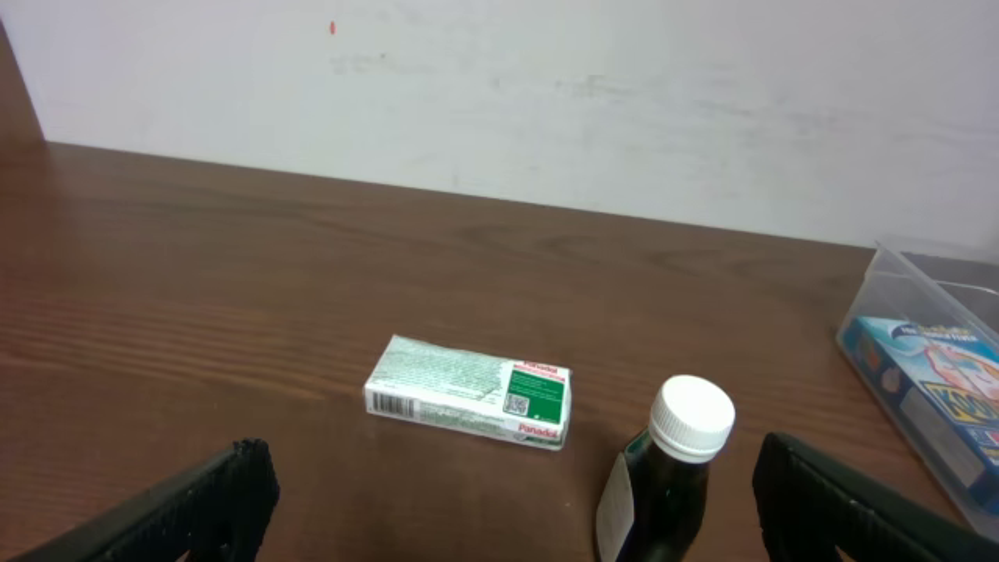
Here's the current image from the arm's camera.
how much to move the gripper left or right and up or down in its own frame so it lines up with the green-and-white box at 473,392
1.8 cm to the left / 12.1 cm down
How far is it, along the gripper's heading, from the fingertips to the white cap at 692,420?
Approximately 7.9 cm
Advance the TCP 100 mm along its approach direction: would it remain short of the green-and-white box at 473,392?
Yes
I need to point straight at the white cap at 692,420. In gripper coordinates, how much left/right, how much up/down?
7.2 cm to the right / 6.0 cm down
